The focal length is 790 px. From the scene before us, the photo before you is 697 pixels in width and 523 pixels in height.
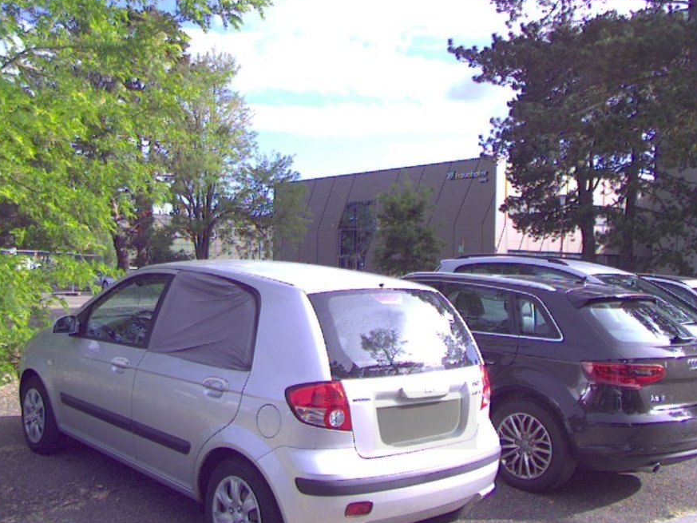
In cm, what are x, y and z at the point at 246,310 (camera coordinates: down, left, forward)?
(24, 53, 399)

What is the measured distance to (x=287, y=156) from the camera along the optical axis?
1842 inches

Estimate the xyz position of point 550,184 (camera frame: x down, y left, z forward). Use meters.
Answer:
(-4.63, -12.22, 51.73)

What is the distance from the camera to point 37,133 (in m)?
6.35

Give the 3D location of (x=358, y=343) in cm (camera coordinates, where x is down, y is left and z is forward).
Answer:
(44, -4, 440)

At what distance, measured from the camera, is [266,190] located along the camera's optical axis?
48066 millimetres

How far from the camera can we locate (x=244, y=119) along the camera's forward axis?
4629 cm

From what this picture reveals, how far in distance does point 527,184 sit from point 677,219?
10268 millimetres

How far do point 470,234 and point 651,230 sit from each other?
20.3 metres

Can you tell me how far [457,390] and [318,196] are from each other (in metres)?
73.1

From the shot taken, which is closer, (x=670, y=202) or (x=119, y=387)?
(x=119, y=387)

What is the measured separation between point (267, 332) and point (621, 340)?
109 inches

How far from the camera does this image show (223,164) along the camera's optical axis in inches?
1804

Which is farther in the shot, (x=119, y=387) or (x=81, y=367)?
(x=81, y=367)

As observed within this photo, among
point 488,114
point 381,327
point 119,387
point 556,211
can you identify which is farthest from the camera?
point 556,211

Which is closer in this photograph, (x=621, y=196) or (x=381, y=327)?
(x=381, y=327)

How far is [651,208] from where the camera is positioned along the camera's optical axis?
46877 millimetres

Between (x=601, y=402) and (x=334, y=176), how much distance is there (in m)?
70.7

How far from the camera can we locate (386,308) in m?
4.95

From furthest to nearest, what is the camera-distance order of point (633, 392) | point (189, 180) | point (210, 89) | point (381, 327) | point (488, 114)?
point (189, 180) → point (488, 114) → point (210, 89) → point (633, 392) → point (381, 327)

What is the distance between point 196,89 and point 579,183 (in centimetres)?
4534

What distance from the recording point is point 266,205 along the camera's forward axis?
4618 centimetres

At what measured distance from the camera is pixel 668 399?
5.75 metres
